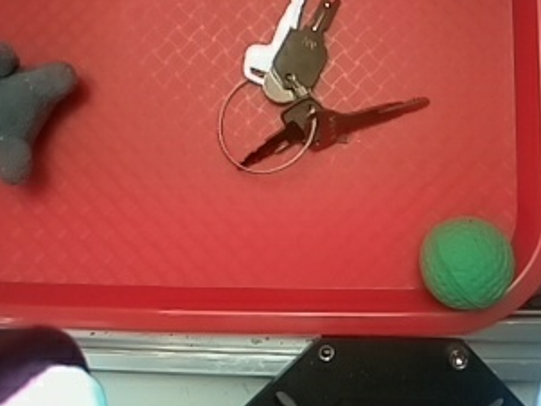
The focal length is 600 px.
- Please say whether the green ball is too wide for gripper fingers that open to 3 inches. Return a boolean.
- false
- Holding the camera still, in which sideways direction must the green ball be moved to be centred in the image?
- left
